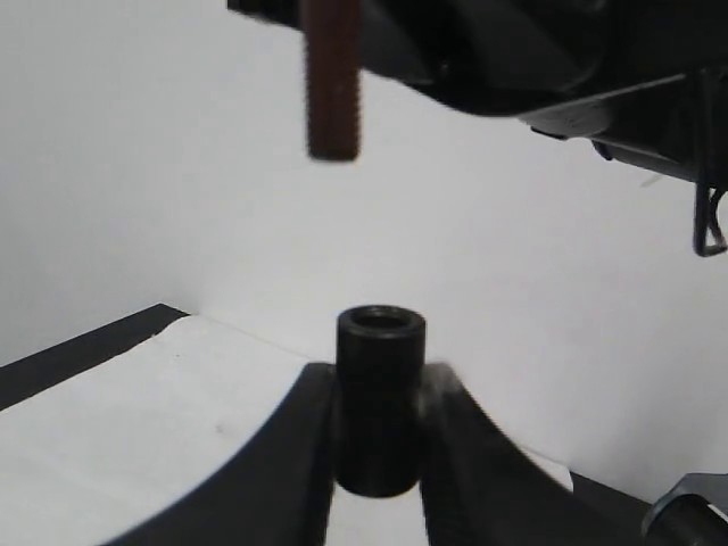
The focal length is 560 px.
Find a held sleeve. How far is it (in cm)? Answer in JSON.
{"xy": [381, 415], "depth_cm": 10.1}
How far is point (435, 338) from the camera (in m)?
0.708
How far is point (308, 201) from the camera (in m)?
0.699
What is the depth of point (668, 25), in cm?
12.2
